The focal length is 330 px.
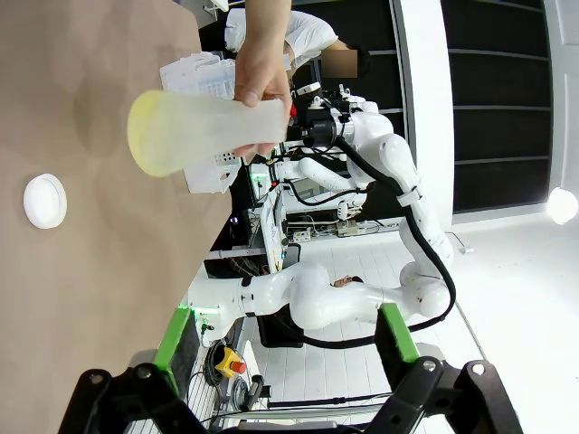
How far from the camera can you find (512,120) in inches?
155.86

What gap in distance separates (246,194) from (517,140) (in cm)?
451.3

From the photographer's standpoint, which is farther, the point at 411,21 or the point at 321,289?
the point at 411,21

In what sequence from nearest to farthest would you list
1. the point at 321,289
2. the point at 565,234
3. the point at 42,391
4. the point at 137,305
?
1. the point at 42,391
2. the point at 137,305
3. the point at 321,289
4. the point at 565,234

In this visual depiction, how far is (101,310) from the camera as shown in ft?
1.10

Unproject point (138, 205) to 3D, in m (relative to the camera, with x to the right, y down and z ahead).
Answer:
(-0.225, -0.025, 0.456)

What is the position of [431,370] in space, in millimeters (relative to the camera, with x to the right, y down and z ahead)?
(49, 50, 96)

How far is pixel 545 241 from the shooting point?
377.6 cm

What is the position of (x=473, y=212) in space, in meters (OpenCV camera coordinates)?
(2.922, -0.151, 4.615)

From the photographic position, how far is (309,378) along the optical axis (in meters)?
2.70

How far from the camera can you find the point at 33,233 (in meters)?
0.24

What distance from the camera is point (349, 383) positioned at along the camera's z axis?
258.3 cm

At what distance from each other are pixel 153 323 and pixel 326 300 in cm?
45.1

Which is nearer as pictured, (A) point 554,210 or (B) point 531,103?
(A) point 554,210

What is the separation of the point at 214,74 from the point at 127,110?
0.732 ft

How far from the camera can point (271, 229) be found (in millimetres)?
2166

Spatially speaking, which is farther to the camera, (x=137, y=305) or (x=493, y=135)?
(x=493, y=135)

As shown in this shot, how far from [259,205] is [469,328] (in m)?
2.43

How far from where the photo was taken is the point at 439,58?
3539mm

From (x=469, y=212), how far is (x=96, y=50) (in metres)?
5.31

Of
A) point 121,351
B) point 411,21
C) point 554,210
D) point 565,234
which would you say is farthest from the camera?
point 565,234

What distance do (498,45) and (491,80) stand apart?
54.8cm

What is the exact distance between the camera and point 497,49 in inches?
137.07
